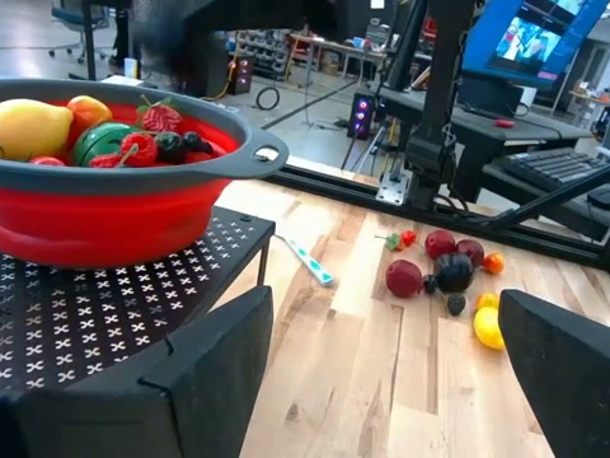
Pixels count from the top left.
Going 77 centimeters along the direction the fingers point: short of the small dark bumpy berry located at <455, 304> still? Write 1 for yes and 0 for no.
0

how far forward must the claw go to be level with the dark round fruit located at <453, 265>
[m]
around 0.373 meters

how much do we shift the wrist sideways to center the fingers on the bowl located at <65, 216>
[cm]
left 14.8 centimeters

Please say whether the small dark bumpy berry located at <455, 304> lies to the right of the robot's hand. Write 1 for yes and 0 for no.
1

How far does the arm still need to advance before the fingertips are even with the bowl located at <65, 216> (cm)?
around 9.0 centimeters

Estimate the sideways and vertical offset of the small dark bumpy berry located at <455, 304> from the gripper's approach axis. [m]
right 0.112 meters, then down 0.190 meters

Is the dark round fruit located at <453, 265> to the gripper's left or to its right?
right

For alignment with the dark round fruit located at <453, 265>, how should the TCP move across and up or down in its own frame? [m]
right 0.116 meters, then down 0.158 meters

